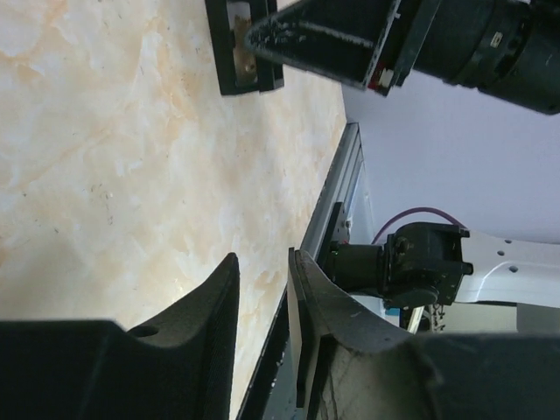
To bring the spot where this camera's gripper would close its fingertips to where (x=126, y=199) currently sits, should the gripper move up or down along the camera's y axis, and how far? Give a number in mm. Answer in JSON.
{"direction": "up", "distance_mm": 24}

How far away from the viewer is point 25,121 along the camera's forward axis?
12.9 cm

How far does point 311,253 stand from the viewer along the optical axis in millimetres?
431

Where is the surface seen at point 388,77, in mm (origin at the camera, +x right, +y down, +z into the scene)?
(66, -81, 232)

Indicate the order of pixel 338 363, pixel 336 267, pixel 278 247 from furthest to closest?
pixel 336 267 > pixel 278 247 > pixel 338 363

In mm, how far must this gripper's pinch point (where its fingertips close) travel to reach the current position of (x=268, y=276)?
179

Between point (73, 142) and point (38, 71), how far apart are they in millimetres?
28

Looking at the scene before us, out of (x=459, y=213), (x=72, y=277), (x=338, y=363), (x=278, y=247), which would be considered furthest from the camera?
(x=459, y=213)

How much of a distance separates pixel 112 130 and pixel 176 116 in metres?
0.048

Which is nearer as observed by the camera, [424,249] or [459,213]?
[424,249]

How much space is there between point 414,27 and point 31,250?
0.221 meters

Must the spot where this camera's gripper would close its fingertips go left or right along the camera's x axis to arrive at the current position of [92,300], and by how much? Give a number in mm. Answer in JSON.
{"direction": "left", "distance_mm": 74}

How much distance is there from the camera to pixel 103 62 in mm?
161

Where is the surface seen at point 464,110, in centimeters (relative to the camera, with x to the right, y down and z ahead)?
(30.1, -16.3, 62.6)

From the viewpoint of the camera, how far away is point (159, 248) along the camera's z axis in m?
0.194

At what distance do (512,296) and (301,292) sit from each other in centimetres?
36.7

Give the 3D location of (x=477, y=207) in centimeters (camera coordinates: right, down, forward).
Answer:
(37.6, -0.4, 73.0)

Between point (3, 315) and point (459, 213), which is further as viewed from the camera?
point (459, 213)

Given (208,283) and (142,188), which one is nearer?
(208,283)

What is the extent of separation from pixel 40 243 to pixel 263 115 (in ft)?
0.718

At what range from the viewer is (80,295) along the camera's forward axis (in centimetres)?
14.9

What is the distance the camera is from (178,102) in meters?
0.210

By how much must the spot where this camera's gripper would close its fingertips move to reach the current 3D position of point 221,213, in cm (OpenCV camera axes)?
(-3.4, -1.7, 10.4)

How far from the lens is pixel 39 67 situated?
13.3cm

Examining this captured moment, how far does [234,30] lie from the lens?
240 millimetres

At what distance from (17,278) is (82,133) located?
0.061 meters

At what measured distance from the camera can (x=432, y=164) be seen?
70.0cm
